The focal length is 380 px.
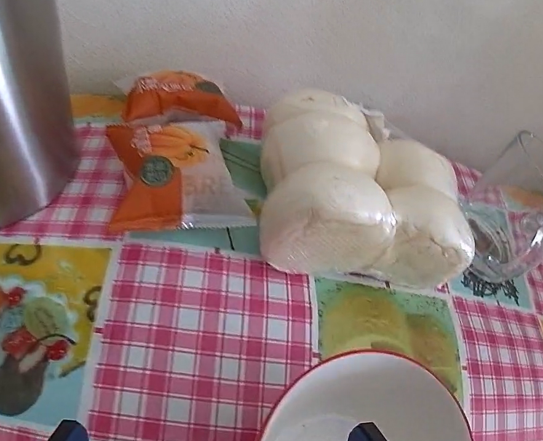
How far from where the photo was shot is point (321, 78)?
376mm

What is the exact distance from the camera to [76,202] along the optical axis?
0.248 metres

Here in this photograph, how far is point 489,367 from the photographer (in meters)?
0.242

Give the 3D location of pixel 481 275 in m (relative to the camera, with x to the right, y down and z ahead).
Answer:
(0.189, 0.037, 0.300)

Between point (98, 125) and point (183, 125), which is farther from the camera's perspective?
point (98, 125)

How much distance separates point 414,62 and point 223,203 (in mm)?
269

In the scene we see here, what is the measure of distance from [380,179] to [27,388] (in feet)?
0.820

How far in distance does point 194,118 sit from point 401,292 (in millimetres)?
198

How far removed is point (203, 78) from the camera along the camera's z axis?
1.017ft

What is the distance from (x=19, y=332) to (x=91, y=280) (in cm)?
5.6

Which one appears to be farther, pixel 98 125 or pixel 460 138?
pixel 460 138

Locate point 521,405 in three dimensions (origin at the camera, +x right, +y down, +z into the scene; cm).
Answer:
(20.9, 12.8, 22.9)

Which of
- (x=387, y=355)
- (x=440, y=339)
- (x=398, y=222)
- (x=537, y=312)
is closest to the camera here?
(x=387, y=355)

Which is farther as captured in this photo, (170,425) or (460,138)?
(460,138)

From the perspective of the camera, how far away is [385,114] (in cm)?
41.0

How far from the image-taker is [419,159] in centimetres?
24.8

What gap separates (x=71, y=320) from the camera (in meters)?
0.191

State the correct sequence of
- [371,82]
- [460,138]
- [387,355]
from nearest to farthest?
[387,355]
[371,82]
[460,138]

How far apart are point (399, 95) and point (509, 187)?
179 mm

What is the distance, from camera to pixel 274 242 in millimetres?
217

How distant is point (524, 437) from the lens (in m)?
0.214

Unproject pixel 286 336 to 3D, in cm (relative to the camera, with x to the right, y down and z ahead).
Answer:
(0.9, 6.8, 21.6)

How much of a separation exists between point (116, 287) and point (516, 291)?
0.349m
